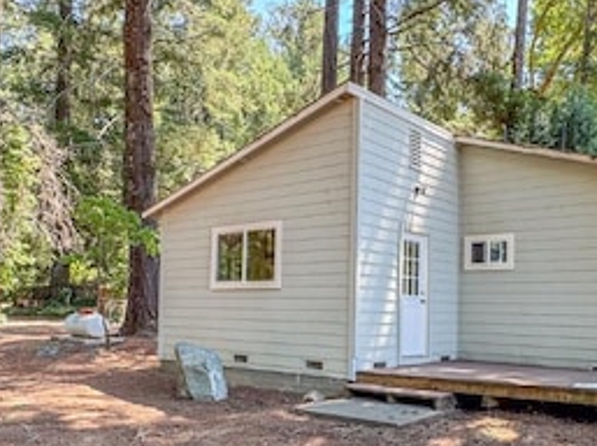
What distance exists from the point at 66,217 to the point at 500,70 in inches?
441

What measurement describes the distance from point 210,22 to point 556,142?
36.8 ft

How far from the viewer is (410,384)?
719 centimetres

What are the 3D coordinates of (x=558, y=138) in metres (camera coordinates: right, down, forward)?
(5.55, -1.73, 13.53)

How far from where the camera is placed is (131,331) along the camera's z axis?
46.4 feet

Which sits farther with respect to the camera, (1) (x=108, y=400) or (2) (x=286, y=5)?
(2) (x=286, y=5)

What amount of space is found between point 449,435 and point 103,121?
19.3m

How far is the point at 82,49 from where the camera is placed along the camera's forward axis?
2106 centimetres

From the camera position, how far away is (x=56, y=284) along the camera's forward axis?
84.4 ft

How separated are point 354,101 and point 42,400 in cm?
496

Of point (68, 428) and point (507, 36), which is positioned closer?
point (68, 428)

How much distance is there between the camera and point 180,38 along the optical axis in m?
20.5

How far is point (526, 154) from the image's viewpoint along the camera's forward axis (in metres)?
8.95

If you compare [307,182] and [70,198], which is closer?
[307,182]

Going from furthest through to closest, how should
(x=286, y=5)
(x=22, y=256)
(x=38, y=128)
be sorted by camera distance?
(x=286, y=5)
(x=22, y=256)
(x=38, y=128)

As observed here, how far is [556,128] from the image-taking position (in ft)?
44.7

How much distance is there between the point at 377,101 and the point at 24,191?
1305 centimetres

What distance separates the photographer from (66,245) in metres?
17.3

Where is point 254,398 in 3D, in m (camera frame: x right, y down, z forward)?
(-0.51, 2.17, 7.81)

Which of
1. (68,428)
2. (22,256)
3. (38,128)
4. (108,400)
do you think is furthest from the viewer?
(22,256)

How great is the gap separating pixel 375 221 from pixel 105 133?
52.5 feet

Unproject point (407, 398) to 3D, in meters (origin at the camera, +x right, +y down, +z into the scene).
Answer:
(1.27, 2.03, 7.17)

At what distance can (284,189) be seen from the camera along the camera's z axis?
29.0 ft
